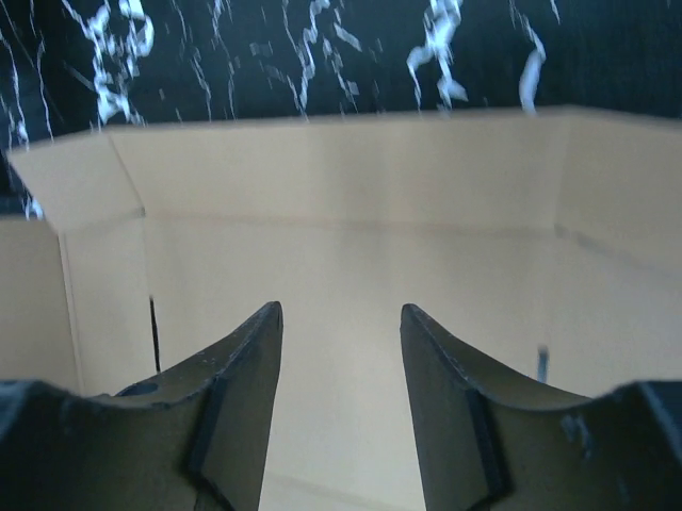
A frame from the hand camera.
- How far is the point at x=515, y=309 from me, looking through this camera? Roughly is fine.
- About 0.21 m.
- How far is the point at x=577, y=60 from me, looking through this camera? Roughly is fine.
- About 0.19 m.
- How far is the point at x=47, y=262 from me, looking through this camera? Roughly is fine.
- About 0.28 m.
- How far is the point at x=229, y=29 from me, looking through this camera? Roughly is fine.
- About 0.24 m.
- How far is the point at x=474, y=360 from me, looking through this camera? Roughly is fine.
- About 0.09 m.
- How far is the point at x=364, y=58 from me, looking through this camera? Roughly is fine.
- About 0.22 m.
